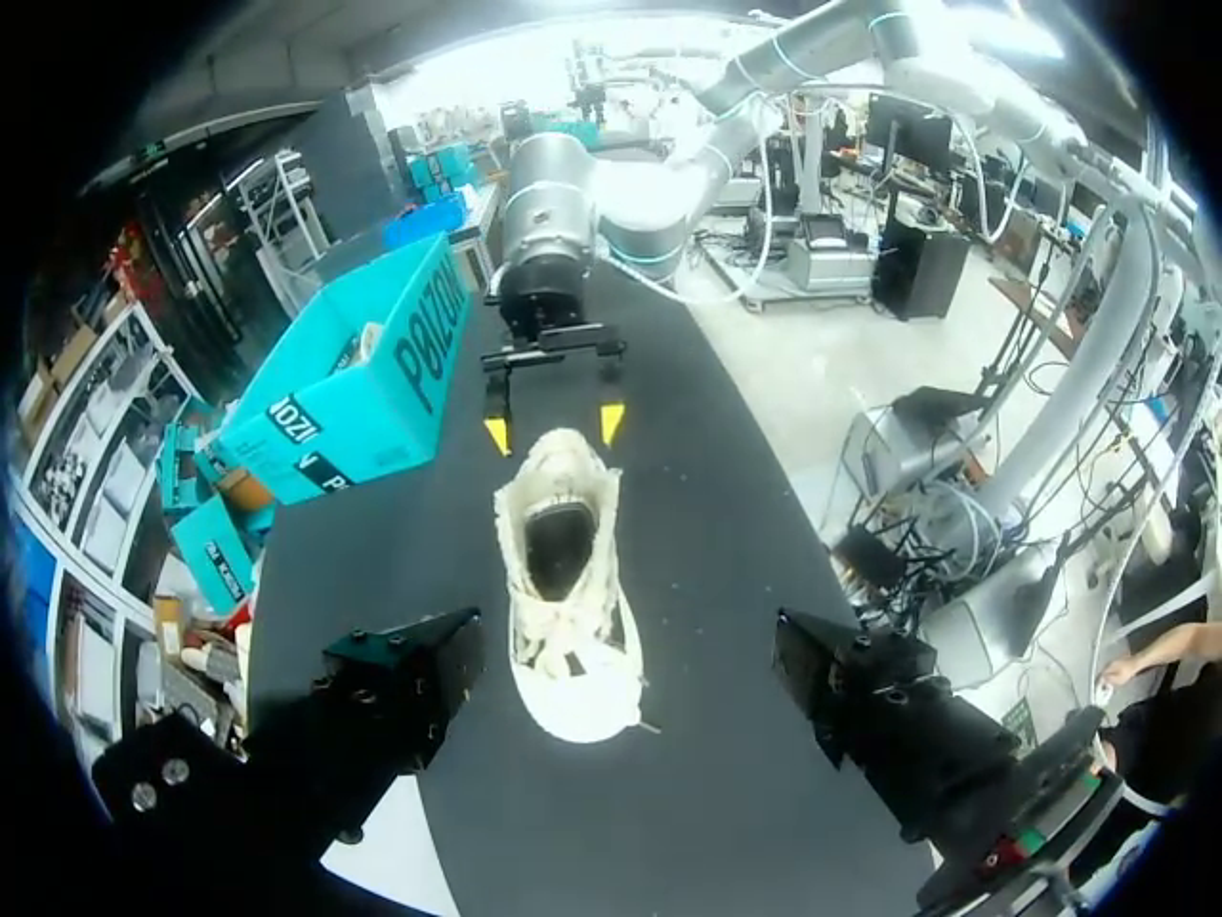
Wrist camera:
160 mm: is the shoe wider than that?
no
